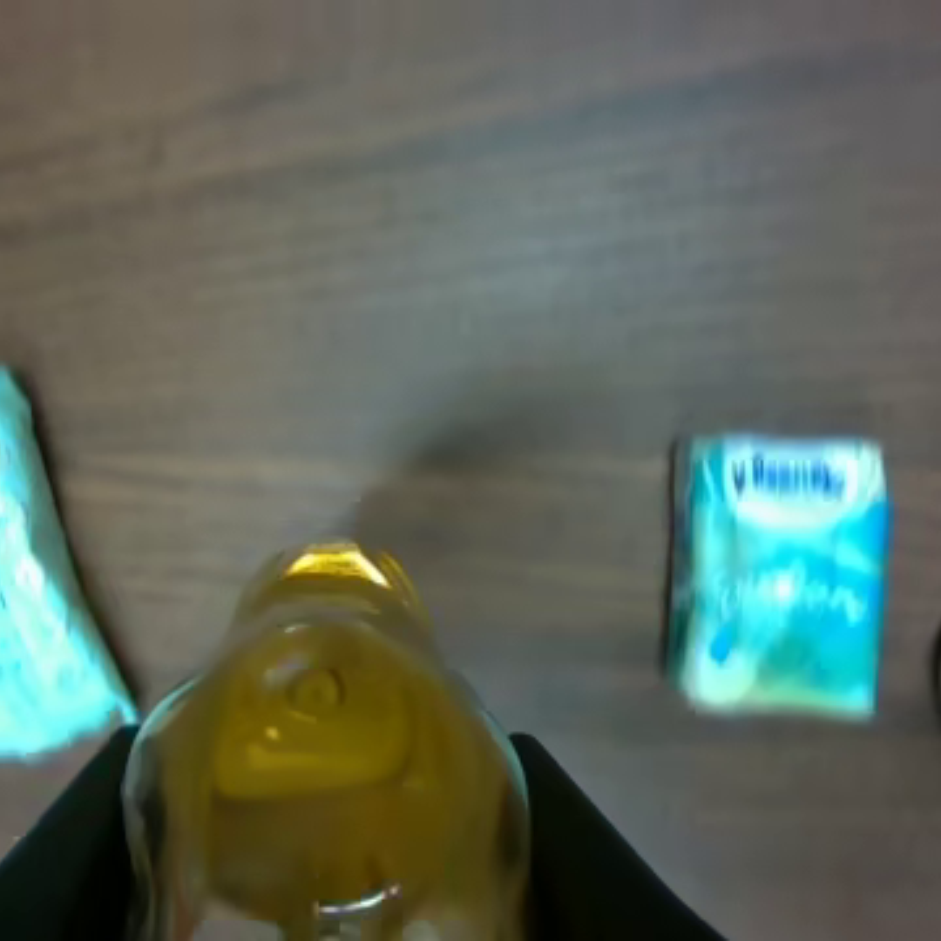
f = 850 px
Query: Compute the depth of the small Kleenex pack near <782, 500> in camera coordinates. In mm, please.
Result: 227
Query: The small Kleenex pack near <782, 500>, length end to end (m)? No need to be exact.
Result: 0.07
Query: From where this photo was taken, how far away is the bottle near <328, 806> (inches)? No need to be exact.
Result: 3
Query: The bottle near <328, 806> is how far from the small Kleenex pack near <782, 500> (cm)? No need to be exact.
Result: 20
